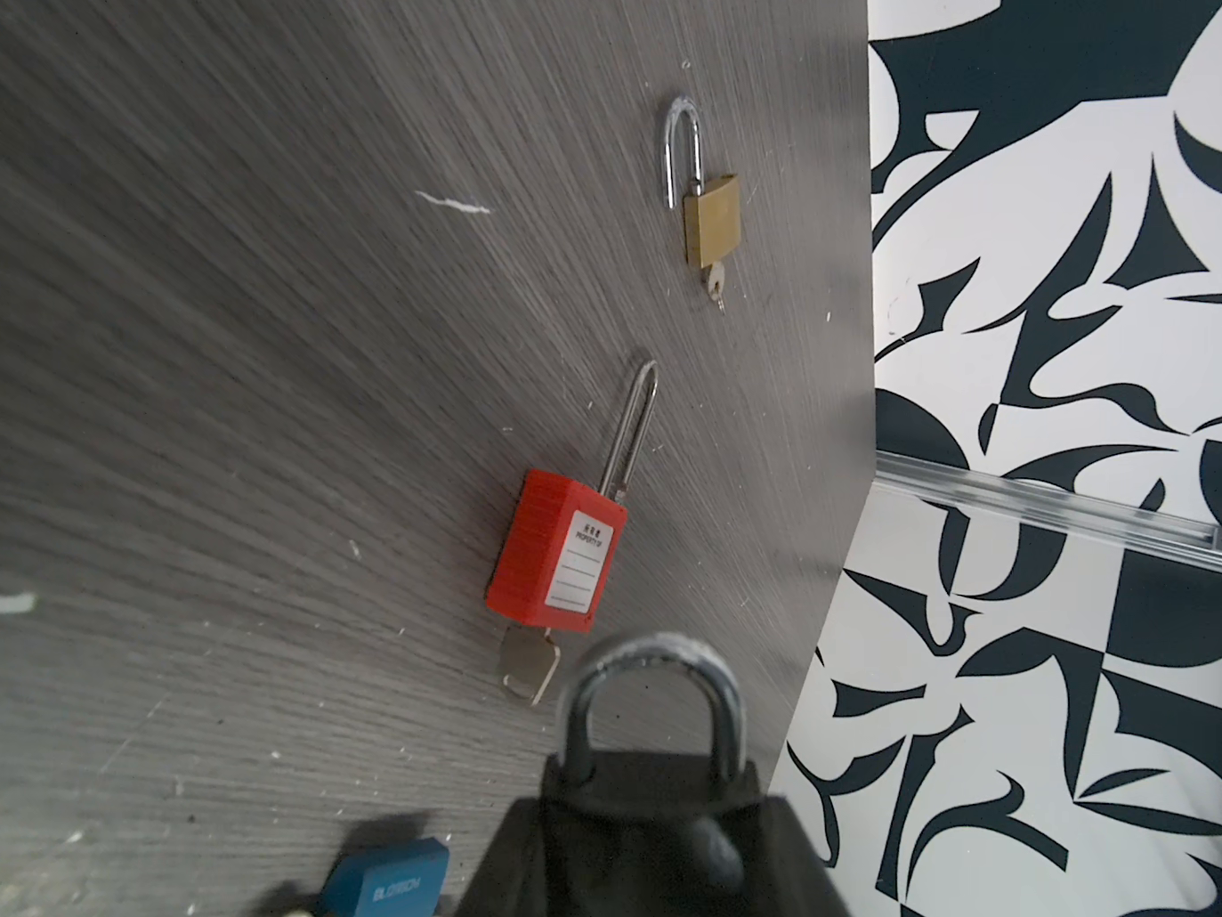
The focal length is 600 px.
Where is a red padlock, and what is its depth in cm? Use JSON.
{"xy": [565, 531], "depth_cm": 19.3}
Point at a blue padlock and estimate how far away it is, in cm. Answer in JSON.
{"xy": [387, 883], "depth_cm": 17.1}
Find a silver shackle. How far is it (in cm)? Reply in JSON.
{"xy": [660, 649], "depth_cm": 7.9}
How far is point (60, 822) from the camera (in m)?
0.11
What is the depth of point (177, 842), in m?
0.13
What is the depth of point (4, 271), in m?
0.09
